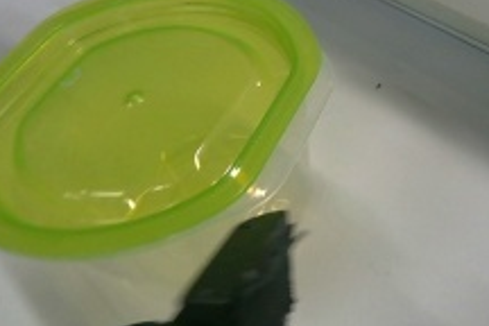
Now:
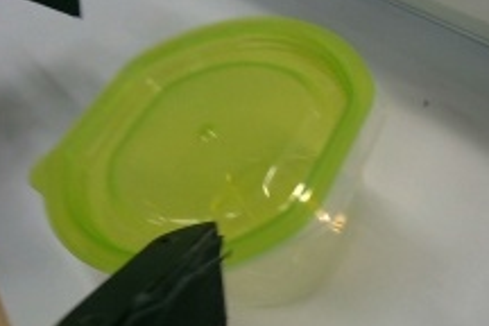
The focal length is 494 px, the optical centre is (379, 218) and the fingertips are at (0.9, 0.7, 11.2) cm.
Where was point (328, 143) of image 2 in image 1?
[267, 114]
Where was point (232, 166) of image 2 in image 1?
[160, 136]
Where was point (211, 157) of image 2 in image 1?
[137, 124]
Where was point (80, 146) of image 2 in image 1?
out of view
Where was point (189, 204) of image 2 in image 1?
[110, 176]
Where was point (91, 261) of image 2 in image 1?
out of view
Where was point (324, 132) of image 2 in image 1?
[264, 102]
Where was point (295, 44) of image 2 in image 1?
[237, 8]
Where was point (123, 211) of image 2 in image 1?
[32, 182]
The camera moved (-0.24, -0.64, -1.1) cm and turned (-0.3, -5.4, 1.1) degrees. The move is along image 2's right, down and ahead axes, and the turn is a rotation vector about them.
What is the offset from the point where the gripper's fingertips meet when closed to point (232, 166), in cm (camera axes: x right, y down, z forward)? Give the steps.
Match in image 1: (160, 136)
Lens distortion: small
With the camera's turn undone = (160, 136) rotated by (0.3, 5.4, -1.1) degrees = (212, 140)
Disparity in y = 140 - 166 = -26 px
Pixels from centre = 140 - 218 = -78 px
Depth = (focal length * move down - pixels from centre * move ahead) / disparity = (494 * (-0.64) - (-78) * (-1.1)) / (-26) = (-316.16 - 85.8) / (-26) = -401.96 / (-26) = 15.5 cm
Right of the camera = (x - centre x) * depth / focal length = (232 - 379) * 15.5 / 494 = -4.6 cm
Down from the camera = (y - centre y) * depth / focal length = (166 - 218) * 15.5 / 494 = -1.6 cm
From the fingertips = (right, down, depth) - fingertips = (-4.6, -1.6, 15.5) - (0.9, 0.7, 11.2) = (-5.5, -2.3, 4.3) cm
Between the fingers? no
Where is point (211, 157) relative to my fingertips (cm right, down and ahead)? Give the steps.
Match in image 1: (137, 124)
Lens distortion: small
With the camera's turn undone = (137, 124) rotated by (0.3, 5.4, -1.1) degrees = (190, 129)
Disparity in y = 129 - 157 = -28 px
Pixels from centre = 129 - 218 = -89 px
Depth = (focal length * move down - pixels from centre * move ahead) / disparity = (494 * (-0.64) - (-89) * (-1.1)) / (-28) = (-316.16 - 97.9) / (-28) = -414.06 / (-28) = 14.8 cm
Right of the camera = (x - centre x) * depth / focal length = (211 - 379) * 14.8 / 494 = -5.0 cm
Down from the camera = (y - centre y) * depth / focal length = (157 - 218) * 14.8 / 494 = -1.8 cm
From the fingertips = (right, down, depth) - fingertips = (-5.0, -1.8, 14.8) - (0.9, 0.7, 11.2) = (-5.9, -2.5, 3.6) cm
Between the fingers? no
